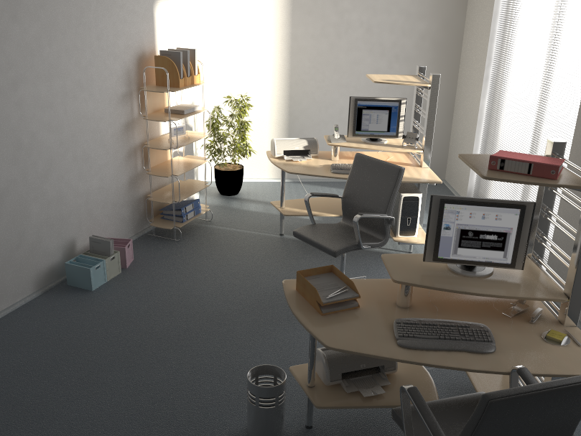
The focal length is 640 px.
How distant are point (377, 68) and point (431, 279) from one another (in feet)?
14.8

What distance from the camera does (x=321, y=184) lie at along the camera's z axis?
7.63 m

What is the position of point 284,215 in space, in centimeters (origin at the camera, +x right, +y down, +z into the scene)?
(-5, -3, 587)

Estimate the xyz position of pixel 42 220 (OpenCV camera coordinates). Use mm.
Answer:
(-1881, 17, 4814)

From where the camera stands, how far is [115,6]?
5209mm

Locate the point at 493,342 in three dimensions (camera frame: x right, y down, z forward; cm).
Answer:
(96, 59, 301)

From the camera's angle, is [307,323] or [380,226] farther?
[380,226]

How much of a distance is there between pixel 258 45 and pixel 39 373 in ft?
14.7

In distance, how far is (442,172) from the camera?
25.7ft

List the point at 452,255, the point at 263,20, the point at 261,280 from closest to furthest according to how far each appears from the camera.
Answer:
the point at 452,255 → the point at 261,280 → the point at 263,20

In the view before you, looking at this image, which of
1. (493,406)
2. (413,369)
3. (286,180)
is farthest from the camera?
(286,180)

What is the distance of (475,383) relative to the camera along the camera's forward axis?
12.2 ft

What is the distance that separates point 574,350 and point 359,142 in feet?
10.9

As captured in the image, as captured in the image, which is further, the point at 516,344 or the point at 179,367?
the point at 179,367

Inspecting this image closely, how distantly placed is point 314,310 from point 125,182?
3.00 meters

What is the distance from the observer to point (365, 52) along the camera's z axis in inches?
286

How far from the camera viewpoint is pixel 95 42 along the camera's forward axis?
506cm

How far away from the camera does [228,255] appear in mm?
5658

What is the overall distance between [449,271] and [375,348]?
71 centimetres

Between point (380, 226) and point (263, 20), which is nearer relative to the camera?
point (380, 226)

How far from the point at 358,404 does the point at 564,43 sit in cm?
371

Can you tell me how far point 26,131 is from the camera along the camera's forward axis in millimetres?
4540

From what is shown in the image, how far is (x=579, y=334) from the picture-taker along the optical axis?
314cm
